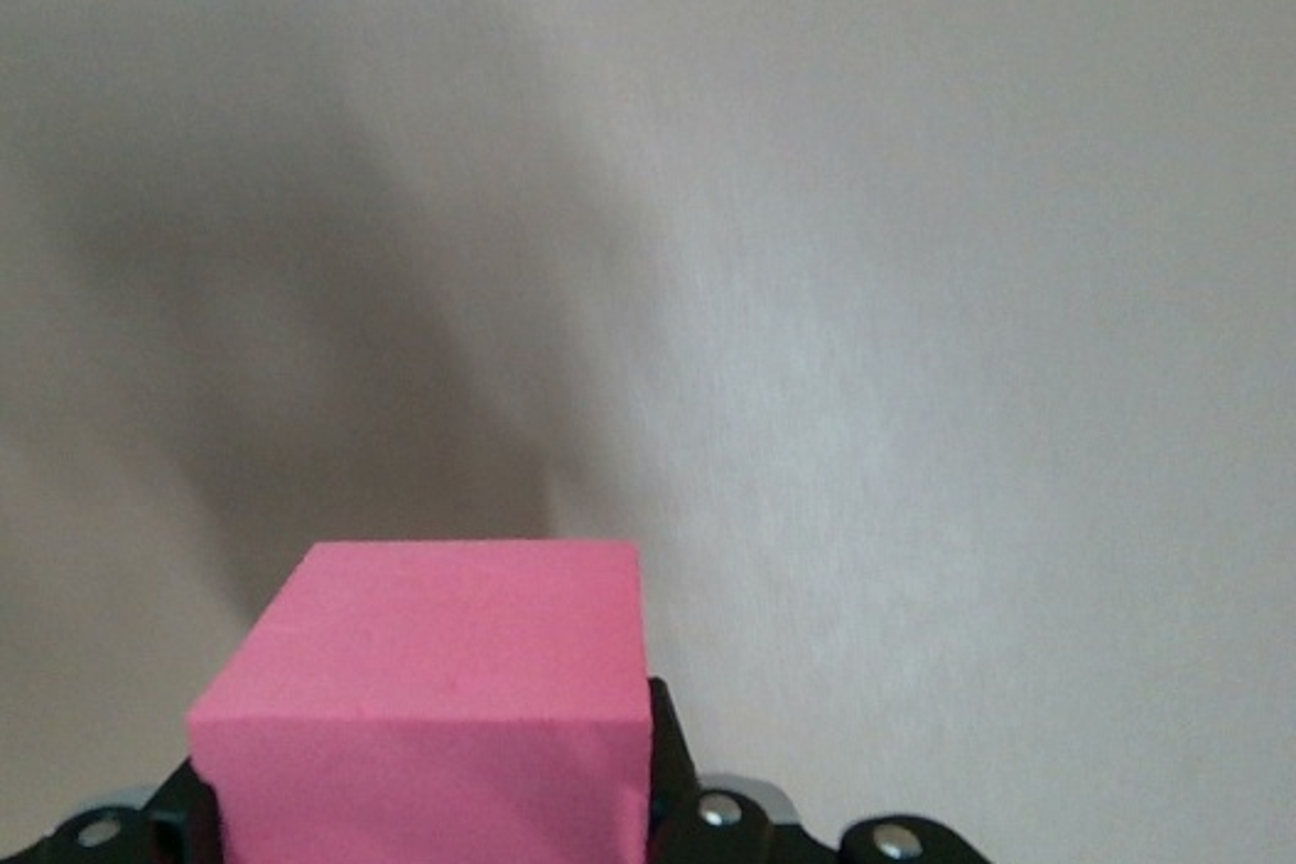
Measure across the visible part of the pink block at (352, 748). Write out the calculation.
Physical size ≈ 5.5 cm
Edge pixels: (192, 748), (649, 748)
Size in pixels = 649 − 192 = 457 px
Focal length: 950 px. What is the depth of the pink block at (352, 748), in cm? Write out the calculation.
Depth = focal length × physical size ÷ size in pixels = 950 × 5.5 ÷ 457 = 11.4 cm
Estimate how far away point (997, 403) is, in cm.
21.0
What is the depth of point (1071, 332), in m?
0.21
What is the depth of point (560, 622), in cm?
13.6
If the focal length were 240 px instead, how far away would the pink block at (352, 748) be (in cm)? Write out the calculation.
Depth = focal length × physical size ÷ size in pixels = 240 × 5.5 ÷ 457 = 2.9 cm
